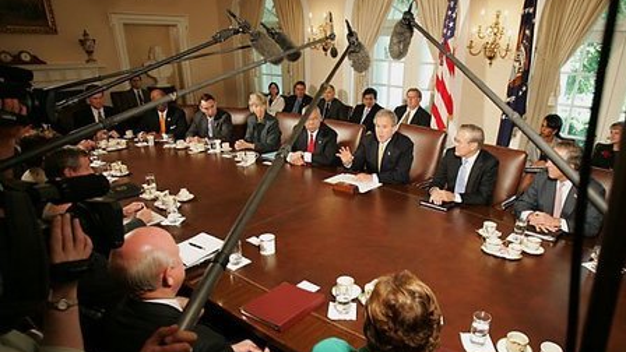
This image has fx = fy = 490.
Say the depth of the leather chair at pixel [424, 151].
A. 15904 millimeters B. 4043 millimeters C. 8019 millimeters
B.
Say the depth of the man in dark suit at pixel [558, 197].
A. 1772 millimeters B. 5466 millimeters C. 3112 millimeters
C.
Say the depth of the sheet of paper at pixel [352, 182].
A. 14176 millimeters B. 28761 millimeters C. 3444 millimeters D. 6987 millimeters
C.
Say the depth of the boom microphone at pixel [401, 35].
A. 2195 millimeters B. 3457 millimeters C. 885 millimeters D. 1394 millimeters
A.
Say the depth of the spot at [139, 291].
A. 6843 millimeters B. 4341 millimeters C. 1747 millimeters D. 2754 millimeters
C.
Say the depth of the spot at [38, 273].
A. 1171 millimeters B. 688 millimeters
A.
